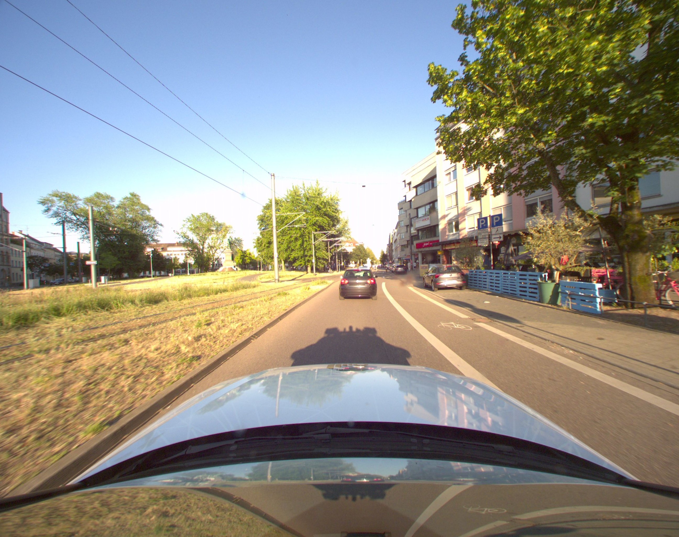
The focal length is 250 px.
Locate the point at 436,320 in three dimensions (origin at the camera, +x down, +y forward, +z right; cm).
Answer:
(146, 704, 255)

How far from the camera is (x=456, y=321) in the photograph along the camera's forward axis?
696 cm

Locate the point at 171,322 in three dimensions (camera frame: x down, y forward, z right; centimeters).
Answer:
(158, 733, -499)

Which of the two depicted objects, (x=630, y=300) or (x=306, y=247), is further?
(x=306, y=247)

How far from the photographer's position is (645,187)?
14.1 metres

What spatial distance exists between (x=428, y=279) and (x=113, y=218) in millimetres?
69319

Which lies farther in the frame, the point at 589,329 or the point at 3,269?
the point at 3,269

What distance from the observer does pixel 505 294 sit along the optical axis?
10776 millimetres

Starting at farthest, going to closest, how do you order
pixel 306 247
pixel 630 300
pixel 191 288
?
pixel 306 247 > pixel 191 288 > pixel 630 300

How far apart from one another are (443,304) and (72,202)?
72.6 meters

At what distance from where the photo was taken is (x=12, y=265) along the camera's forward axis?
71.8 m

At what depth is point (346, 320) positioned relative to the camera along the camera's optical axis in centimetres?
712

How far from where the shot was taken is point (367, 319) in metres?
7.29

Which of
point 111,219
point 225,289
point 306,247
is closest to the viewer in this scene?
point 225,289

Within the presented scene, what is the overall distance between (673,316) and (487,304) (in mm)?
4165

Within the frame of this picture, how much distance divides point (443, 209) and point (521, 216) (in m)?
10.2

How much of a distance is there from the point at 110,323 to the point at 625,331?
12987 millimetres

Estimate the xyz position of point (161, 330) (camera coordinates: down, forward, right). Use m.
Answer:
(1.47, 5.94, -4.27)

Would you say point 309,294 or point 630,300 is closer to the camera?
point 630,300

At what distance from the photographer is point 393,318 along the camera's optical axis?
7471mm

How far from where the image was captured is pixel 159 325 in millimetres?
6976

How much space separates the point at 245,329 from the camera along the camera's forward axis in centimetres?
593

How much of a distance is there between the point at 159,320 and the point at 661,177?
23929 millimetres
